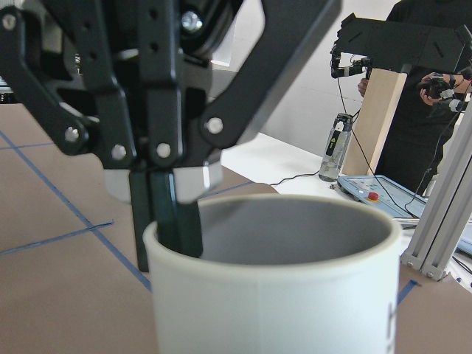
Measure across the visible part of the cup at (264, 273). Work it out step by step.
Real size: about 8.3 cm
Opposite edges: (150, 273), (397, 273)
Apparent size = 397 - 150 = 247 px
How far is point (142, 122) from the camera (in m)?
0.14
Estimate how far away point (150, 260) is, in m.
0.12
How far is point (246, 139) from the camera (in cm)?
12.2
